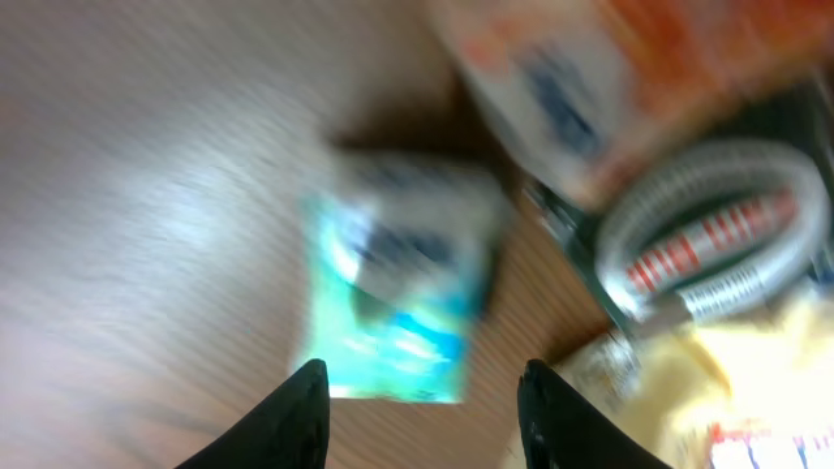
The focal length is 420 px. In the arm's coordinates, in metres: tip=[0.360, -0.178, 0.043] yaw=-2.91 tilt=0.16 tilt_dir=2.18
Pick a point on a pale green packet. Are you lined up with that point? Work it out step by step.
Pale green packet: pixel (407, 220)
Where the gripper would land: (411, 304)
Gap right in the image ≈ -0.001 m
Gap up in the image ≈ 0.019 m
Image right, in the arm's axes = (cos(yaw), sin(yaw)) = (cos(-2.91), sin(-2.91)) = (-0.973, -0.230)
Image up, in the arm's axes = (-sin(yaw), cos(yaw)) = (0.230, -0.973)
Move = gap right × image right + gap up × image up = -0.001 × (-0.973, -0.230) + 0.019 × (0.230, -0.973) = (0.005, -0.018) m
Goal = tip + move = (0.360, -0.178) + (0.005, -0.018) = (0.365, -0.196) m
Length of the move = √(0.005² + (-0.018)²) = 0.019 m
Lined up (within 0.02 m)? 0.019 < 0.02, so yes
